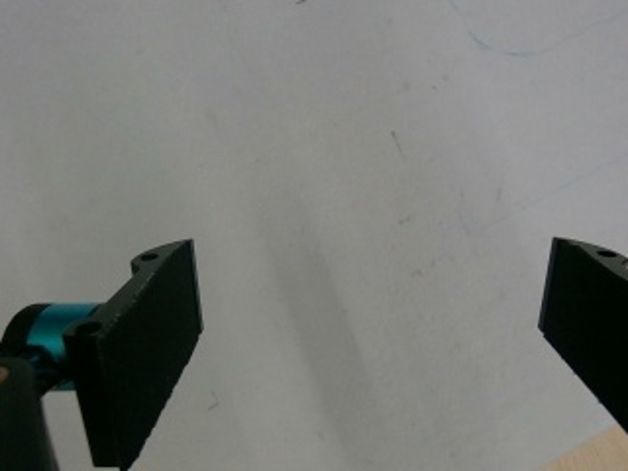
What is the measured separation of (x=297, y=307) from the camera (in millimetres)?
209

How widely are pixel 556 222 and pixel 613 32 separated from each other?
4.46 inches

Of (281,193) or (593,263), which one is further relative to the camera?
(281,193)

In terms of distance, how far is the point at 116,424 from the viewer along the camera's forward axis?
0.065m

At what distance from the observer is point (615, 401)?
7.6 centimetres

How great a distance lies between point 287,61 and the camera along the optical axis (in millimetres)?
219

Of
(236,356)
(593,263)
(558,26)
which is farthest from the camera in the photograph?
(558,26)

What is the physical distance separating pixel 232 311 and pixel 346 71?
134 mm

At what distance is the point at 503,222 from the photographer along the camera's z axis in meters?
0.219

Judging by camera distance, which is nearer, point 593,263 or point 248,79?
point 593,263

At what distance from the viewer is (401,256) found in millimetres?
214

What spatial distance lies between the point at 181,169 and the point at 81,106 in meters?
0.058

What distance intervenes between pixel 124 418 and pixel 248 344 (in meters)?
0.141

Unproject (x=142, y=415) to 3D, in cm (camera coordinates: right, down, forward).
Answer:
(-2.9, 3.0, 7.2)

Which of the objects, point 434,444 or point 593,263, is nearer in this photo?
point 593,263

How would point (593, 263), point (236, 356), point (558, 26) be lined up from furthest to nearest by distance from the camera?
1. point (558, 26)
2. point (236, 356)
3. point (593, 263)

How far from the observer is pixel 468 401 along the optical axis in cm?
21.0

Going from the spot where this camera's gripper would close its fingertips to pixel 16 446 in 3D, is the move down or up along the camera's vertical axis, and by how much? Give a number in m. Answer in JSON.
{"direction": "down", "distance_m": 0.016}

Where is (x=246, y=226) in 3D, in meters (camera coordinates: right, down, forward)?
(-0.033, -0.004, 0.210)

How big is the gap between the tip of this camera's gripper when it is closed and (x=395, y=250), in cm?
10.6

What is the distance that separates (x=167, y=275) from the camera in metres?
0.087

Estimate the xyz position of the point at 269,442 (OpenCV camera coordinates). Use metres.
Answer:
(-0.021, 0.098, 0.203)

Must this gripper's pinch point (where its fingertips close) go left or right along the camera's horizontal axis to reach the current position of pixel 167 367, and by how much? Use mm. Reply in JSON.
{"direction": "left", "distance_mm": 40}

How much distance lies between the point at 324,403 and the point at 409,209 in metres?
0.105

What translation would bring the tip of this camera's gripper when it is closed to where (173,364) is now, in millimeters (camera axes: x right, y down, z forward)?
(-40, 20, -25)

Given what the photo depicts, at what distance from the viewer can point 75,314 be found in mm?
76

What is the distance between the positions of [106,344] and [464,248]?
0.188m
